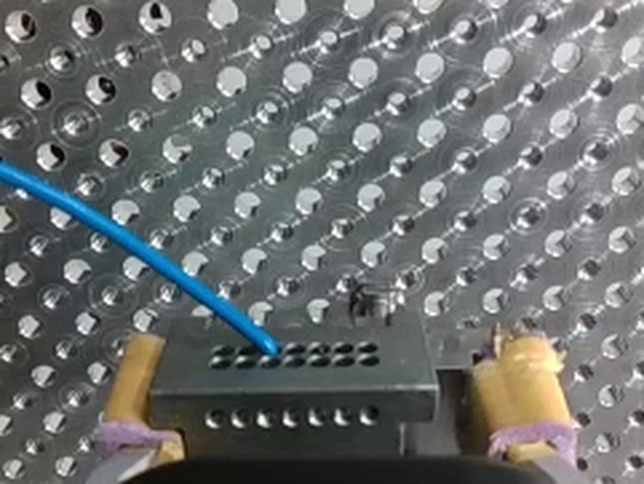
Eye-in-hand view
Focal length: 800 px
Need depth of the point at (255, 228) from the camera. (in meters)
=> 0.265 m
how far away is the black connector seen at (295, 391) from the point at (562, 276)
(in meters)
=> 0.172 m
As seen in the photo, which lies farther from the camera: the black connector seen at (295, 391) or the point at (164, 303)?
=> the point at (164, 303)
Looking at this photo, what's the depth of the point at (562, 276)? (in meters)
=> 0.268 m
